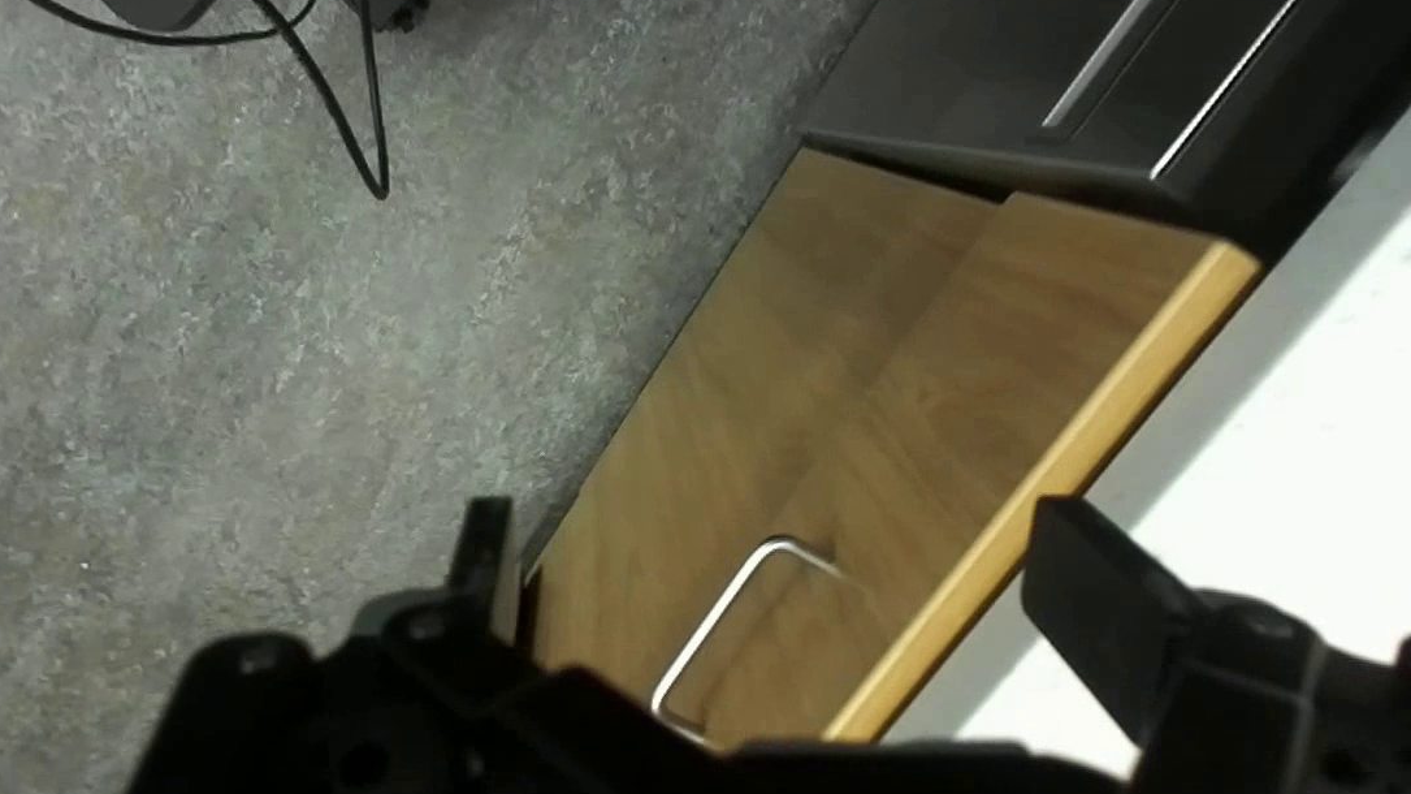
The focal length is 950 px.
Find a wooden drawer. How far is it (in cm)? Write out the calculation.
Location: (934, 344)
Endpoints: (693, 719), (1037, 197)
Span in the image = √((1037 - 693)² + (719 - 197)²) = 625 px
Actual span ≈ 28.4 cm
Depth = focal length × actual span / span in the image = 950 × 28.4 / 625 = 43.2 cm
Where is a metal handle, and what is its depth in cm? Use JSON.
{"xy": [778, 546], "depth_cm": 41.8}
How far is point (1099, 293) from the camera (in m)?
0.34
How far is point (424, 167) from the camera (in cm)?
113.3
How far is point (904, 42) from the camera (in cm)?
73.0
